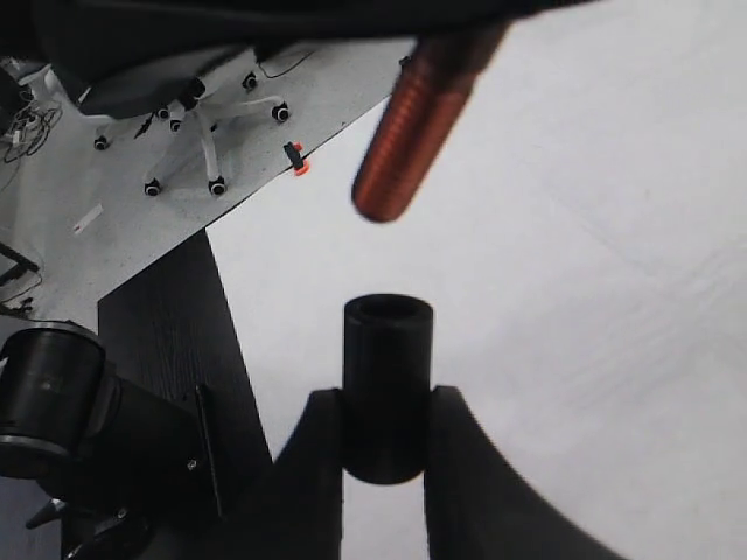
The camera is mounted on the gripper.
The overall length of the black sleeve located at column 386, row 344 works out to 4 centimetres.
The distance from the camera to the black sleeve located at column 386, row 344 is 11 centimetres.
